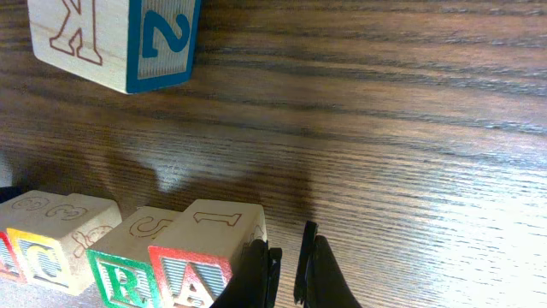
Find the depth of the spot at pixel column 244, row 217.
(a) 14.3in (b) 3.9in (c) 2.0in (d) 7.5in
b
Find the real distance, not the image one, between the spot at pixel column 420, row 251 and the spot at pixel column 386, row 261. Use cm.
1.2cm.
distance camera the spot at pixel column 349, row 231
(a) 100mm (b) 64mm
a
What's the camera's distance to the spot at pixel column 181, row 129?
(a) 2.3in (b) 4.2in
b
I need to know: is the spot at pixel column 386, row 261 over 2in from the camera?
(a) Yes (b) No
a
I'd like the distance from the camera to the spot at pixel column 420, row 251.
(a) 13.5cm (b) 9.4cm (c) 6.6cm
b
